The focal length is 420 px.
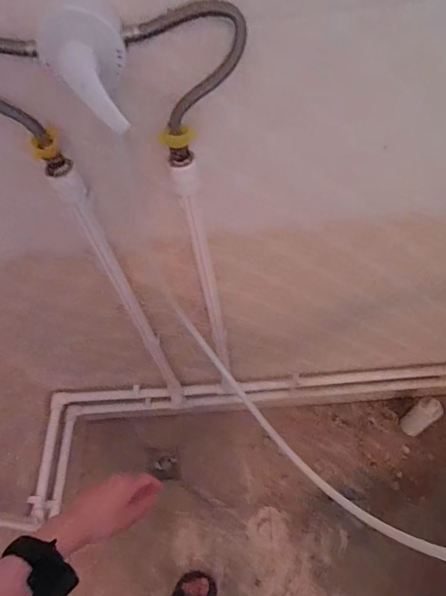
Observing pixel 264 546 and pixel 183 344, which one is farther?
pixel 264 546

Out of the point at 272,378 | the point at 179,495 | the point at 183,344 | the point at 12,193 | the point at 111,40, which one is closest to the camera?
the point at 111,40

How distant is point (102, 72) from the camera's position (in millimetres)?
404

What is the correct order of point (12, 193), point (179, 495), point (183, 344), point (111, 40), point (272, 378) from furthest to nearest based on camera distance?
1. point (179, 495)
2. point (272, 378)
3. point (183, 344)
4. point (12, 193)
5. point (111, 40)

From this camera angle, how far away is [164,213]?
61.2 cm

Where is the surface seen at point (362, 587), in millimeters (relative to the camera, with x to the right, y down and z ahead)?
(405, 840, 1183)

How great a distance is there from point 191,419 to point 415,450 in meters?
0.747

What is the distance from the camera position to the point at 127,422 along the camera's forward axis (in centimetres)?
138.5

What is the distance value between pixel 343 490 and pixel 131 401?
758 millimetres

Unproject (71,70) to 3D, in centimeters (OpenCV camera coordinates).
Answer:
(-13.2, -19.9, 37.7)

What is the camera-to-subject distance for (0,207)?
65.0 centimetres

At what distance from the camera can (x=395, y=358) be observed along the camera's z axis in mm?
1103

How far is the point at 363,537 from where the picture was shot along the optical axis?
4.018ft

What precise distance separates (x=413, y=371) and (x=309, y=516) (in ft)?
1.773

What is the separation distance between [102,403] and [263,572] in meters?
0.681

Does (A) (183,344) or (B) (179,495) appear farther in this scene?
(B) (179,495)

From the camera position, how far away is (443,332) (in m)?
1.011

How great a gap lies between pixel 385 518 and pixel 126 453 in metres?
0.868

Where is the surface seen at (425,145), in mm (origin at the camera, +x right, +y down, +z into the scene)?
(293, -220, 609)

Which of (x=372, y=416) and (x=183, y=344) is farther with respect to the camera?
(x=372, y=416)

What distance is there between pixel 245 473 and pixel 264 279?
2.576 ft

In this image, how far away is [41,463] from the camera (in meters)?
1.115

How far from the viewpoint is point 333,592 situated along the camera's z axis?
118.3 cm
